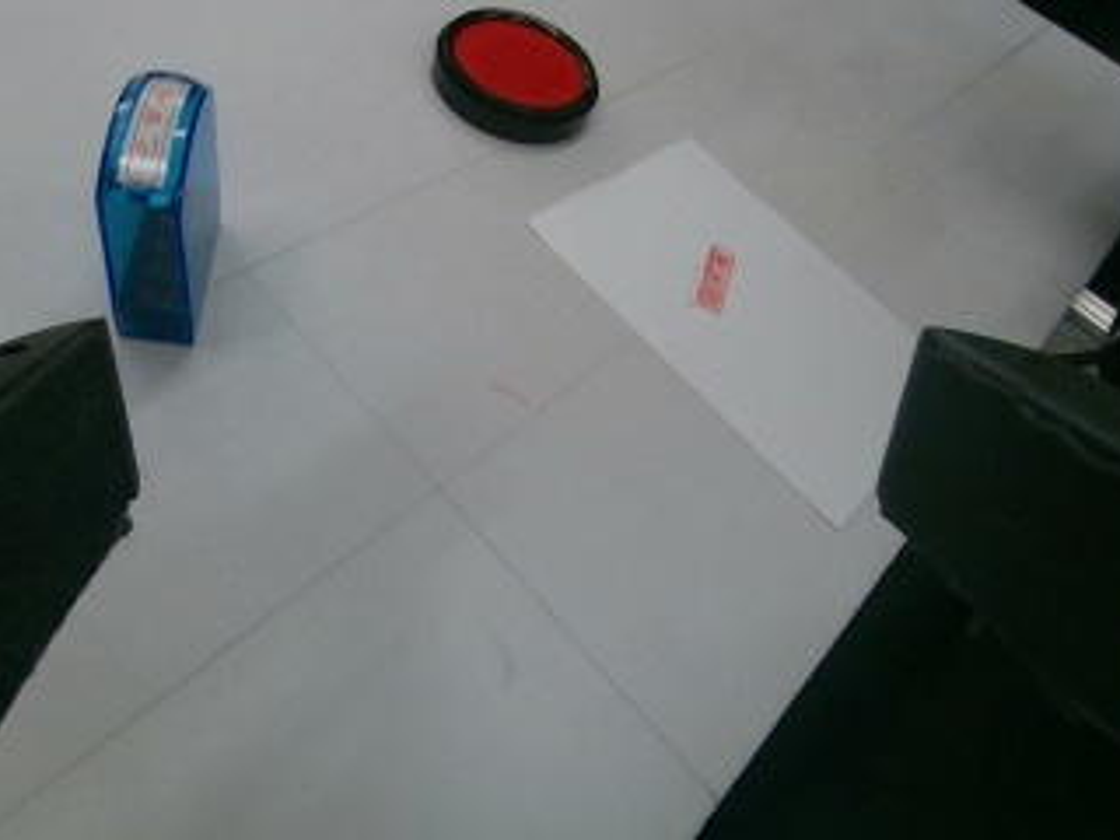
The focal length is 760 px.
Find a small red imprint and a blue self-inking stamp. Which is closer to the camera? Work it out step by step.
Small red imprint: pixel (715, 274), depth: about 28.8 cm
Blue self-inking stamp: pixel (159, 201), depth: about 17.5 cm
Compare the depths: 17.5 < 28.8
Closer: blue self-inking stamp
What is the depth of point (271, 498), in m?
0.200
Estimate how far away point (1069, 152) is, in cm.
40.7
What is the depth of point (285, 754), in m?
0.170
